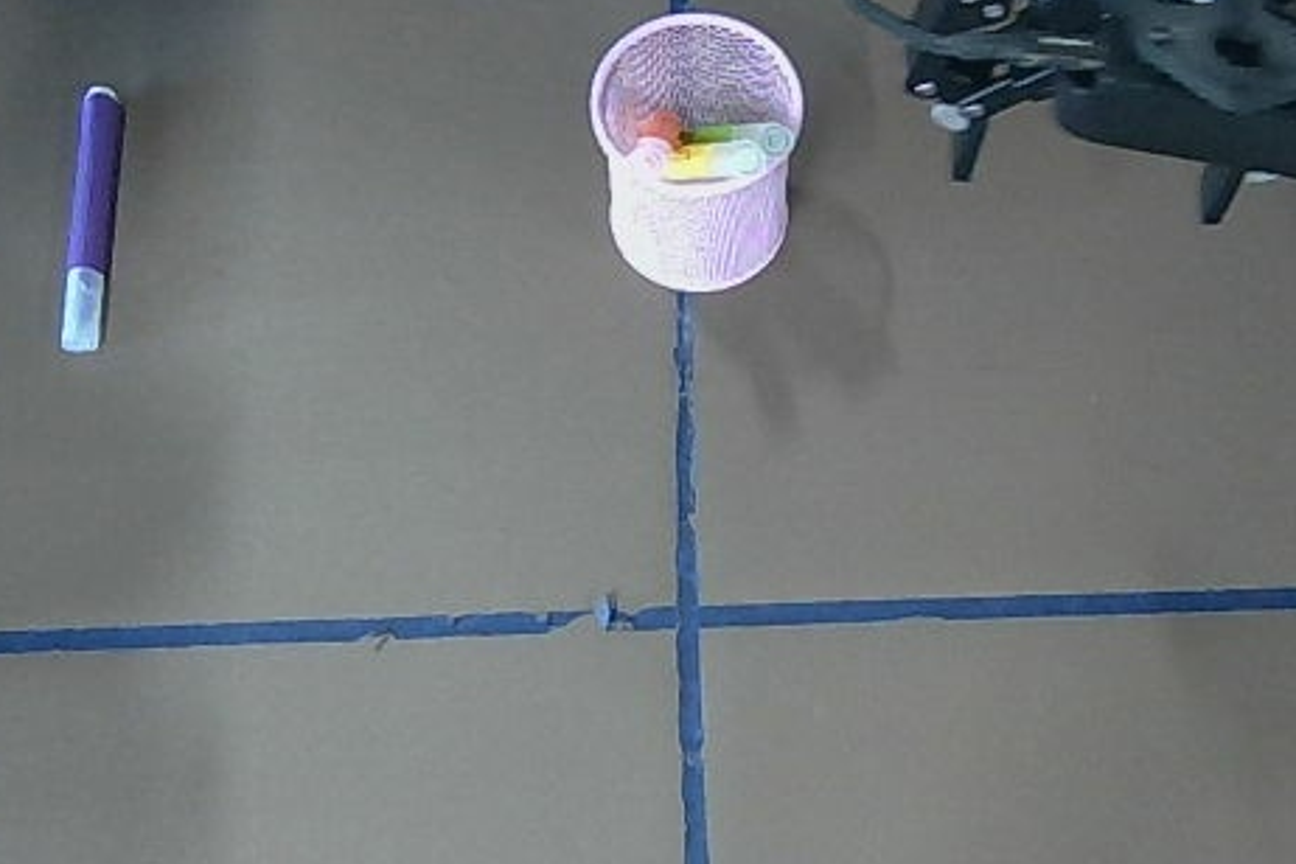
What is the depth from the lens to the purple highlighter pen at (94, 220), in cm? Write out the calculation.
Edge pixels: (77, 353), (111, 88)
True size: about 13.0 cm
Size in pixels = sqrt((111 - 77)^2 + (353 - 88)^2) = 267 px
Focal length: about 1940 px
Depth = focal length * true size / size in pixels = 1940 * 13.0 / 267 = 94.5 cm
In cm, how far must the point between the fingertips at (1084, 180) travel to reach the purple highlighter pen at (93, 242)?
46.2
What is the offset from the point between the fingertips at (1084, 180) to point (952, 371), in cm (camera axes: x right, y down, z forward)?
-3.5, 6.8, 18.6
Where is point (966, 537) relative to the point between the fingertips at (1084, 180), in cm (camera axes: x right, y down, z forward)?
-3.1, 14.1, 15.2
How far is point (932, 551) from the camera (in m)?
0.850
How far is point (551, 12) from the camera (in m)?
0.961
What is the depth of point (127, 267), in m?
0.887
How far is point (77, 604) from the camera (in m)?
0.824
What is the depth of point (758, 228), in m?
0.889
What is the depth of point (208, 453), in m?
0.855
